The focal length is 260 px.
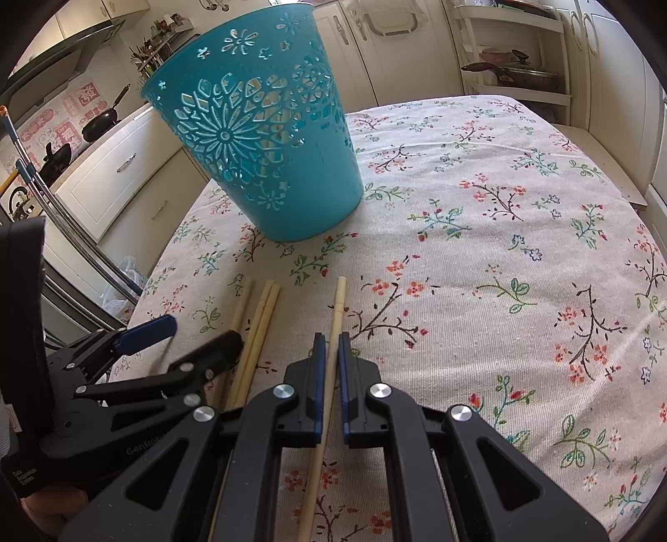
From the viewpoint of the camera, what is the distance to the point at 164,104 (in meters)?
0.10

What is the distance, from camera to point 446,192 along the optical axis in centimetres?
17.1

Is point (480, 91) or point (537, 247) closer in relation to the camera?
point (537, 247)

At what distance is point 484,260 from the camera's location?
12.7 centimetres

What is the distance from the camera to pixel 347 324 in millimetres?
137

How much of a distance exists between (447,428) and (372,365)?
0.04 metres

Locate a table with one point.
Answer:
[521,175]

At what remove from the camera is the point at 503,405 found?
0.08 m

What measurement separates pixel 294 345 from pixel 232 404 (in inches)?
1.98

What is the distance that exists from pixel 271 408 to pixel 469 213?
0.16 m

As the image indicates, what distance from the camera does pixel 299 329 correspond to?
145 millimetres

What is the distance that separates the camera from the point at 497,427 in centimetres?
7.6

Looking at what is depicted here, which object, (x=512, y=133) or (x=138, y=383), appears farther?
(x=512, y=133)

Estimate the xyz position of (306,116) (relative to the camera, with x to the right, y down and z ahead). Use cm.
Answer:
(-1.5, -9.3, 12.5)

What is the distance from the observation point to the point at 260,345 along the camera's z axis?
145mm

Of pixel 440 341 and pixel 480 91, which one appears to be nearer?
pixel 440 341

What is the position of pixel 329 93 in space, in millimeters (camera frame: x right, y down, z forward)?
(-3, -115, 128)

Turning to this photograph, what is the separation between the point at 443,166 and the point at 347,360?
0.18m
